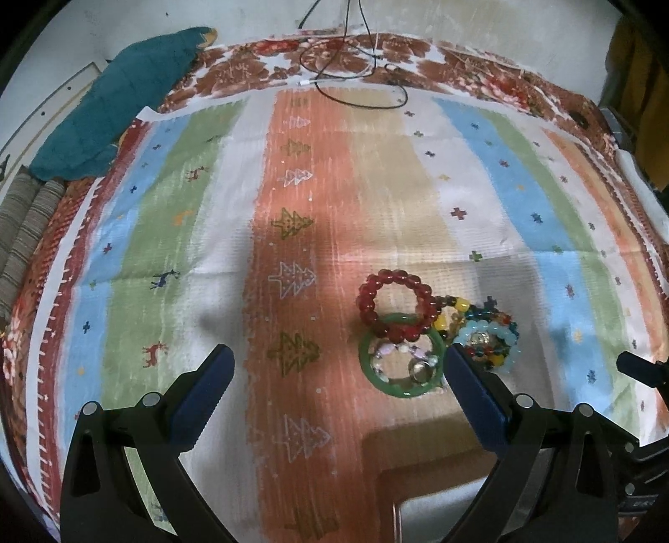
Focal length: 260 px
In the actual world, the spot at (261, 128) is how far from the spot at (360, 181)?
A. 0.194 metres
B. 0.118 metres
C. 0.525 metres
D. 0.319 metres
A.
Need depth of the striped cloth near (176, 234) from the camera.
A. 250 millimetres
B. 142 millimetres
A.
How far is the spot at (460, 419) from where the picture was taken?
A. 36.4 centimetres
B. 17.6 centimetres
B.
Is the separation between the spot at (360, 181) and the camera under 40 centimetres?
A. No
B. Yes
B.
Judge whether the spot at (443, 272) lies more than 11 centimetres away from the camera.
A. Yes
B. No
A.
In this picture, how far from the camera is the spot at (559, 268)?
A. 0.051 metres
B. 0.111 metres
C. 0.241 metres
C.
